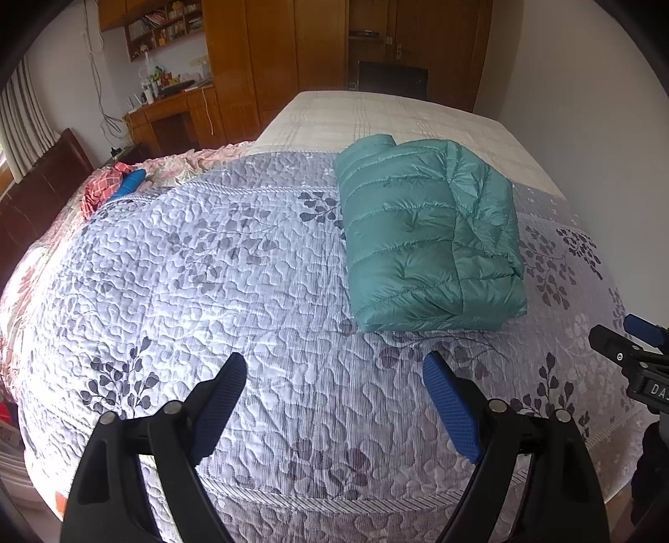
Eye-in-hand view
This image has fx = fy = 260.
In camera coordinates, the wooden desk @ 176,117 has a depth of 69.9 inches.
Between pixel 440,292 and pixel 317,288, the one that comes first in depth is pixel 440,292.
Of pixel 407,434 and pixel 271,95, the one sitting further away is pixel 271,95.
The Euclidean distance from the wooden desk @ 176,117 to pixel 407,434 measures 114.5 inches.
